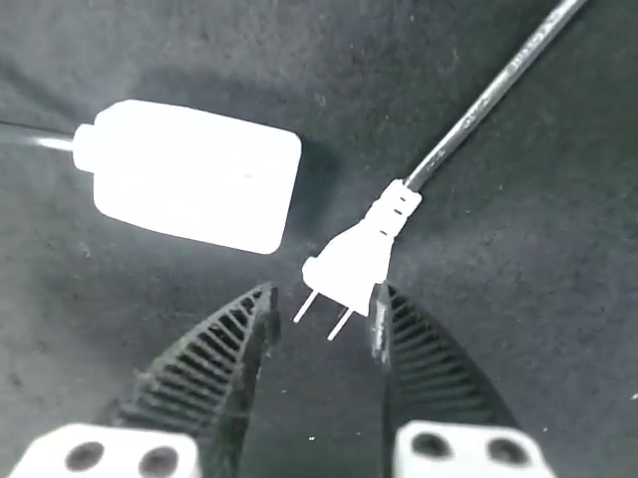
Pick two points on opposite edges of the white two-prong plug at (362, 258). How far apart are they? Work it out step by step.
Actual span ≈ 2.0 cm
Edges: (329, 242), (387, 271)
Span in the image = √((387 - 329)² + (271 - 242)²) = 65 px
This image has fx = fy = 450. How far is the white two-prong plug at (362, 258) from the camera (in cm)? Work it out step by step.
Distance from the camera = focal length × actual span / span in the image = 450 × 2.0 / 65 = 13.8 cm
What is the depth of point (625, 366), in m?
0.154
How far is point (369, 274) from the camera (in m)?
0.137
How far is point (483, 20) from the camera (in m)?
0.109
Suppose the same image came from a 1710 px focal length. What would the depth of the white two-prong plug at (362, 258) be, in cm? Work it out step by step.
Distance from the camera = focal length × actual span / span in the image = 1710 × 2.0 / 65 = 52.6 cm
